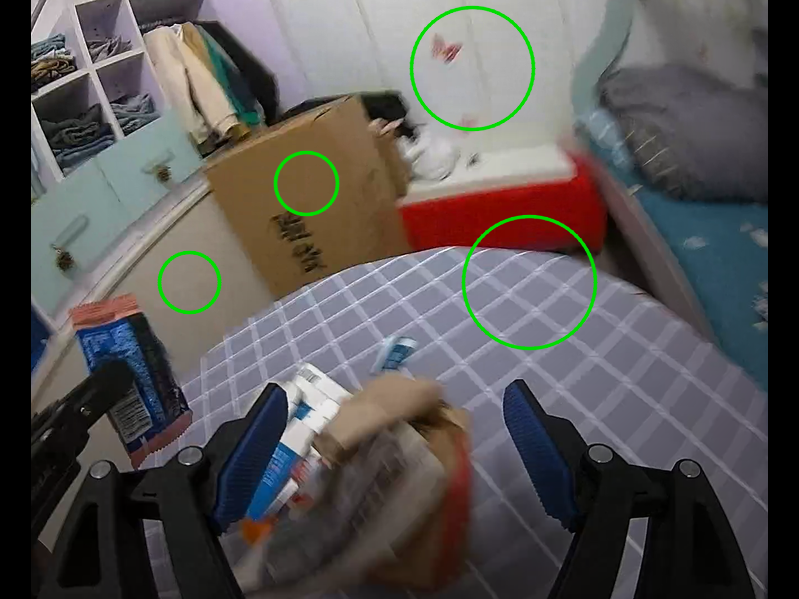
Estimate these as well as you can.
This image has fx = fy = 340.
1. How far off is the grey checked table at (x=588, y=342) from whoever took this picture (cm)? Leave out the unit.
22.8
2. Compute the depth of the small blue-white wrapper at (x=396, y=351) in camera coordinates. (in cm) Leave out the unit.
27.4
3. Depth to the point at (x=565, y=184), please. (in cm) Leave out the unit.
106.9
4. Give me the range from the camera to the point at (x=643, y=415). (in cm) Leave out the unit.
17.1
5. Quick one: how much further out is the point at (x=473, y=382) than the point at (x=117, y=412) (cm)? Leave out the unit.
11.3
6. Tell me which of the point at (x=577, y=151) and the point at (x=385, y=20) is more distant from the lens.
point at (x=577, y=151)
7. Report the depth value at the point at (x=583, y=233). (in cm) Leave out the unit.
117.0
